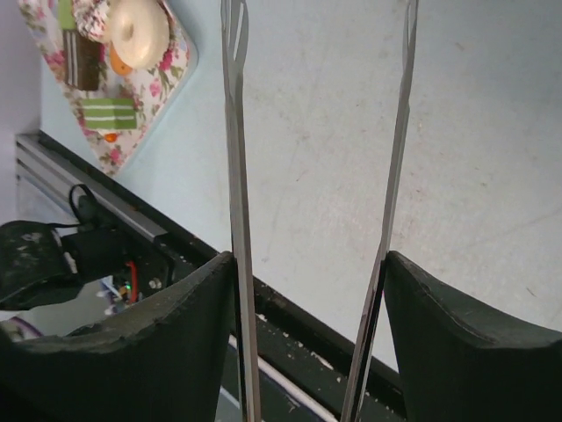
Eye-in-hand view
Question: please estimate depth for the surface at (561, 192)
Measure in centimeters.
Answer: about 21.3 cm

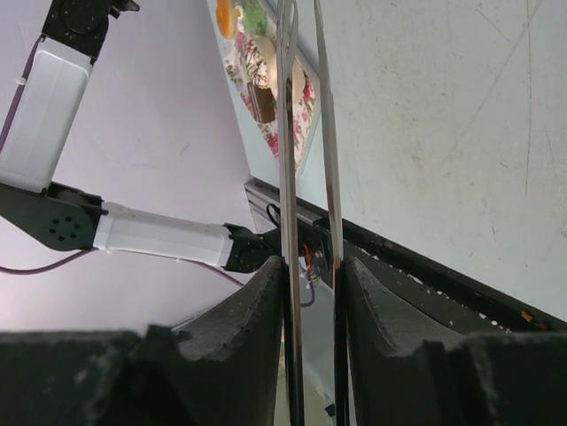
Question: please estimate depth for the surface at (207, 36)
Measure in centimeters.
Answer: about 85.0 cm

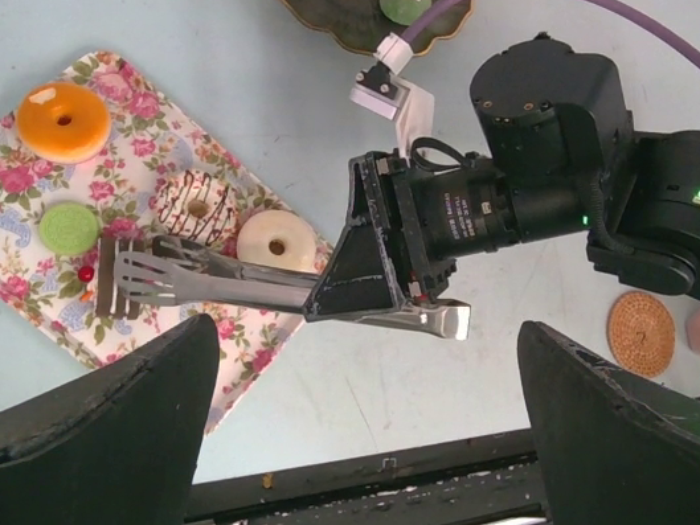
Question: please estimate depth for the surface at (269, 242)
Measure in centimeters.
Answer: about 50.1 cm

